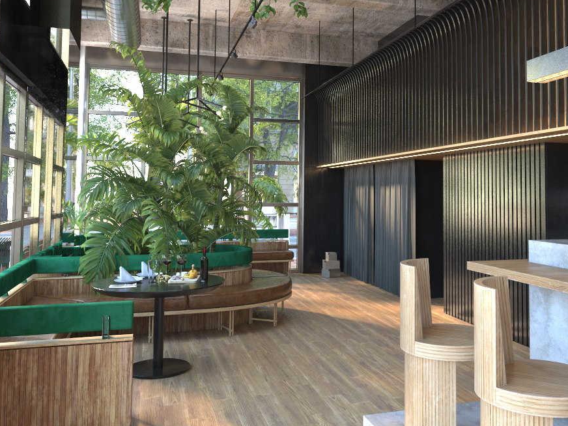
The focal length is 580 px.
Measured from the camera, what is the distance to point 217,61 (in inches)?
426

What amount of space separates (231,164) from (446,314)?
3299mm

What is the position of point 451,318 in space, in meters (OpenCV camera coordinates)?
(2.05, 1.29, 7.03)

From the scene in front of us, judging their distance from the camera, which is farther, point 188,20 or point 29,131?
point 188,20

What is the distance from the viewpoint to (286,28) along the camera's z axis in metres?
10.1

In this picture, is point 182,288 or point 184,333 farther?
point 184,333

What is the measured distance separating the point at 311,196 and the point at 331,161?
105 cm

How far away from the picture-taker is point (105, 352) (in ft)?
12.0

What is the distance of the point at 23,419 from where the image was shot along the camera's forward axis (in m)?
3.58

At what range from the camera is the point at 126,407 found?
3.70m

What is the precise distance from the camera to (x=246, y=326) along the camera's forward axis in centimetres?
680

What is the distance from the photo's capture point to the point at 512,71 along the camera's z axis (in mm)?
4977

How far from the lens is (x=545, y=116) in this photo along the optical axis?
4590 millimetres

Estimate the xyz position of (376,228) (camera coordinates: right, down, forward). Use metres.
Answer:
(1.52, 0.25, 9.47)

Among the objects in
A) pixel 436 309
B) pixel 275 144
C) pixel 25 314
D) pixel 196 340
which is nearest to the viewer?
pixel 25 314

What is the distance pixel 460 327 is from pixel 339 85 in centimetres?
691

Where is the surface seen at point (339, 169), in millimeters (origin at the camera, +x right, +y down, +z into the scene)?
(1091, -849, 11283)

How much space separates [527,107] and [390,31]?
5.75 meters

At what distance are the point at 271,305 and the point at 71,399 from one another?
4.56 m

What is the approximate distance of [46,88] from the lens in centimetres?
633

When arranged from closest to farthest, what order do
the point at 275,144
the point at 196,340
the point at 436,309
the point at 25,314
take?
the point at 25,314 < the point at 196,340 < the point at 436,309 < the point at 275,144

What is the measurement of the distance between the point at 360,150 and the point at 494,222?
10.3 ft

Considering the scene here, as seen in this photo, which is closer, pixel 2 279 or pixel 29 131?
pixel 2 279
